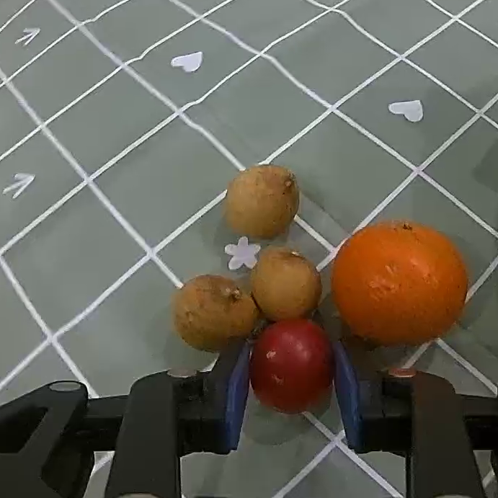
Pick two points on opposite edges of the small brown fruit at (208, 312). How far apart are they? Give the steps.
Actual span ≈ 2.6 cm
Edge pixels: (175, 329), (247, 293)
Span in pixels = sqrt((247 - 175)^2 + (329 - 293)^2) = 80 px
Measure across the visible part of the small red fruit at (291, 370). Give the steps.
Actual span ≈ 2.8 cm
Edge pixels: (291, 319), (291, 413)
Span in pixels = 413 - 319 = 94 px
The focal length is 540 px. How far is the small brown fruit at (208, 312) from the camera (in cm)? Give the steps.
Distance from the camera = focal length * actual span / span in pixels = 540 * 2.6 / 80 = 17.6 cm
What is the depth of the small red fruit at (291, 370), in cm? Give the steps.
Distance from the camera = focal length * actual span / span in pixels = 540 * 2.8 / 94 = 16.1 cm
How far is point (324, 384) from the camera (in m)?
0.154
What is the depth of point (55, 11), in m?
0.272
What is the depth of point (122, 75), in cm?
24.3
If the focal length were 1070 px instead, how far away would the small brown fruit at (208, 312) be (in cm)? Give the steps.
Distance from the camera = focal length * actual span / span in pixels = 1070 * 2.6 / 80 = 34.8 cm
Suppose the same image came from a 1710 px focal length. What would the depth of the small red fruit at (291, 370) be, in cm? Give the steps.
Distance from the camera = focal length * actual span / span in pixels = 1710 * 2.8 / 94 = 50.9 cm
